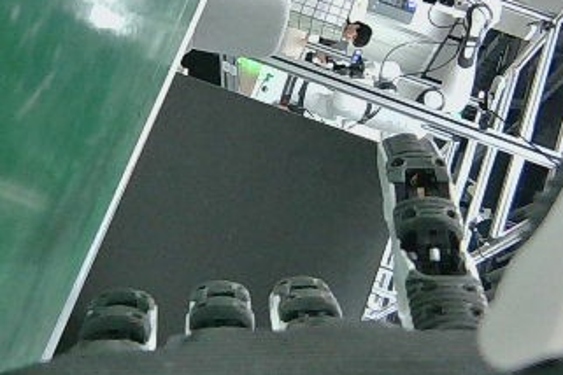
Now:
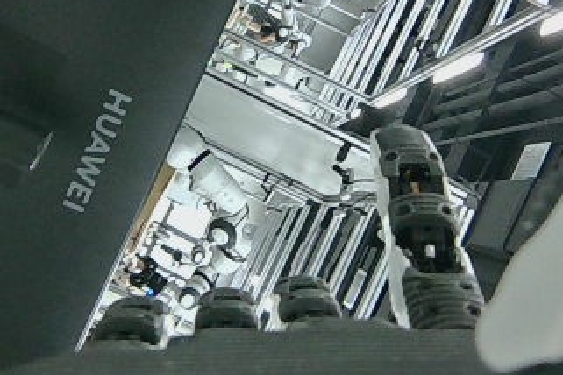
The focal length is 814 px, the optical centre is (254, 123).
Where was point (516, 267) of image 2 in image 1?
on the gripper
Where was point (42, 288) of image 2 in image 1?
out of view
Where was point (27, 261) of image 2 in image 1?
out of view
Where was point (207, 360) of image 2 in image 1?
on the gripper
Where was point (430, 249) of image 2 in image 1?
on the gripper
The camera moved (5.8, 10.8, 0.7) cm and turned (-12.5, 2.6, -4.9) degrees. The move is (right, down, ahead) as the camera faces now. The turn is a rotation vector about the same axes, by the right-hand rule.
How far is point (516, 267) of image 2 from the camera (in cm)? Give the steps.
Same point in image 1: it moves with the camera, so can't triangulate
Depth by eye: about 8.1 cm
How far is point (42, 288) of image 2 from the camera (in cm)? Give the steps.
Same point in image 1: out of view, so can't triangulate
Depth by eye: about 67.1 cm
